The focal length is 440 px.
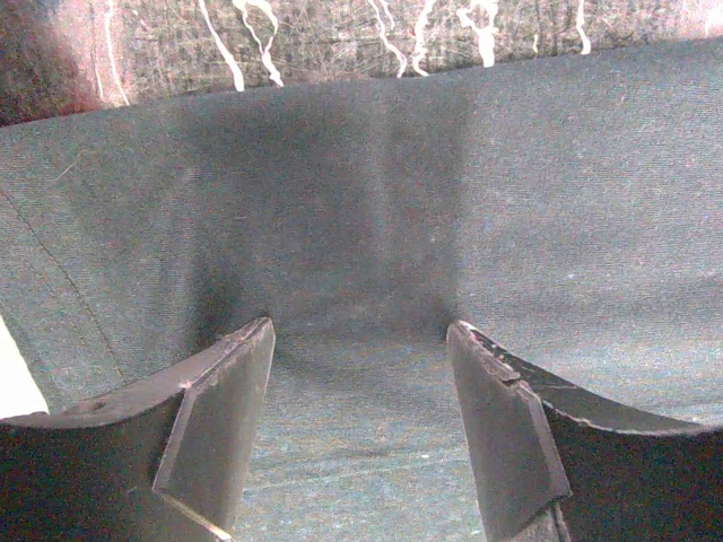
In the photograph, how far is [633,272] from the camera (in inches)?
5.97

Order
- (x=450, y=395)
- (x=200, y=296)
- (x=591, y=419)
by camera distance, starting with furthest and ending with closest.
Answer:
(x=450, y=395), (x=200, y=296), (x=591, y=419)

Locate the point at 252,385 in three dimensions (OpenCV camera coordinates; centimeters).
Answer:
(-3.3, 3.3, 13.0)

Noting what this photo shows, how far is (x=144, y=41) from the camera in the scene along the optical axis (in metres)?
0.121

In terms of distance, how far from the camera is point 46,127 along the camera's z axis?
0.408ft

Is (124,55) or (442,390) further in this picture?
(442,390)

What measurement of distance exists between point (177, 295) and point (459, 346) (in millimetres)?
92

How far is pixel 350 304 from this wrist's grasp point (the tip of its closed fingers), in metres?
0.010

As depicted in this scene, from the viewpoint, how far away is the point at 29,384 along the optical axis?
5.96 inches

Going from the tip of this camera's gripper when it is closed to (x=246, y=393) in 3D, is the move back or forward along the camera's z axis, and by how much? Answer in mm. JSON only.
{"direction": "back", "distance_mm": 26}

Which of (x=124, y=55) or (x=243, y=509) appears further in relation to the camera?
(x=243, y=509)

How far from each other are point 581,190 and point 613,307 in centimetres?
4.5

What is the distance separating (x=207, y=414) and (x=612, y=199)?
138mm

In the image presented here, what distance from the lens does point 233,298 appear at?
146mm

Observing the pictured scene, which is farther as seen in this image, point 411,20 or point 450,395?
point 450,395

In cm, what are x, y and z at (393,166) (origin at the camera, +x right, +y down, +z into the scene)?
(0.9, -3.3, 13.4)

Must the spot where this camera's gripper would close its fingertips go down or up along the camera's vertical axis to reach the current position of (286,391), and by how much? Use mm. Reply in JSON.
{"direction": "down", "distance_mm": 23}

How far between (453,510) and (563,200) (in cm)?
13.5

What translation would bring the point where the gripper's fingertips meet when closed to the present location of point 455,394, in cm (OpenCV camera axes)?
(3.7, 2.6, 1.5)

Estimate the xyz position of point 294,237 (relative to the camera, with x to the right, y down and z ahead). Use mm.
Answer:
(-22, -12, 139)

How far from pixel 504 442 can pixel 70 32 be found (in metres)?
0.152

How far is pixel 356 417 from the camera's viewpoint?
6.53 inches

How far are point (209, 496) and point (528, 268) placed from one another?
0.117m

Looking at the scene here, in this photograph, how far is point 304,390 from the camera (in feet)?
0.524

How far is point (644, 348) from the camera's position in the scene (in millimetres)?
163

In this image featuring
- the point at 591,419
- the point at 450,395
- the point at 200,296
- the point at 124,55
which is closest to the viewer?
the point at 591,419

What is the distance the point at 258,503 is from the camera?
0.579 feet
